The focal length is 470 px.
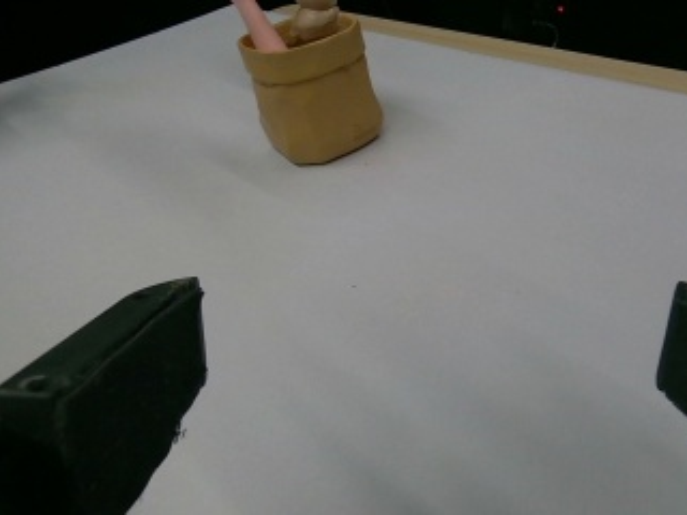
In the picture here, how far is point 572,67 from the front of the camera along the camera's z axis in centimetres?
37.1

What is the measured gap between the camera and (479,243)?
0.24 metres

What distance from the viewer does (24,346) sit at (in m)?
0.24

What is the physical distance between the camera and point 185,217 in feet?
0.98

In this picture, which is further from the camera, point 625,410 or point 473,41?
point 473,41

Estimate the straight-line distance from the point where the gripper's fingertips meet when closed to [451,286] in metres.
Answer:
0.11

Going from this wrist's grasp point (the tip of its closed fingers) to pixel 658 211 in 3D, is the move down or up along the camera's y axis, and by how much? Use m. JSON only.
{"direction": "up", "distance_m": 0.031}

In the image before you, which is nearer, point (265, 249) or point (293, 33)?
point (265, 249)

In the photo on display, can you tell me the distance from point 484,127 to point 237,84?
0.801ft

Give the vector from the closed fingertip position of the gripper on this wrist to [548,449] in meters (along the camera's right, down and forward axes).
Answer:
(0.053, 0.061, 0.045)

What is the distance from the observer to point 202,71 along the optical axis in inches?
19.27

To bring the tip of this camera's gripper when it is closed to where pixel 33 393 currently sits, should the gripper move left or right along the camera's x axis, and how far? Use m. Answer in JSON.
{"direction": "left", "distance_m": 0.054}

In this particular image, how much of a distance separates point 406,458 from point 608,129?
257 mm

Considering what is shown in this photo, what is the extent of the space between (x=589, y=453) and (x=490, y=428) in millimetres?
34

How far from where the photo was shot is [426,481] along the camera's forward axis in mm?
157

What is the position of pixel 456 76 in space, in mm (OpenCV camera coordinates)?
(97, -155, 392)

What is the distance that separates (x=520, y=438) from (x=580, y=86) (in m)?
0.29

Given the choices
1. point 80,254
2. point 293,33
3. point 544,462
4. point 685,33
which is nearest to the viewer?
point 544,462

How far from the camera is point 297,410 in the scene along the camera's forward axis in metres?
0.19

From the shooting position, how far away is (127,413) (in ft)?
0.22

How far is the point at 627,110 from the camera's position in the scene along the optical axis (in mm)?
311

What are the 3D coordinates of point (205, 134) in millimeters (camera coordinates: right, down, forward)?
(-109, -98, 381)

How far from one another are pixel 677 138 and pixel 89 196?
39.3cm

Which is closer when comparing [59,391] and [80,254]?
[59,391]

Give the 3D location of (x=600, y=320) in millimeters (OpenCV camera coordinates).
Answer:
(109, 27, 190)

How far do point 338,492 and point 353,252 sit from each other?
12.2cm

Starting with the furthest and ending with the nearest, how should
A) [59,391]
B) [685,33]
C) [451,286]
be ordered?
[685,33]
[451,286]
[59,391]
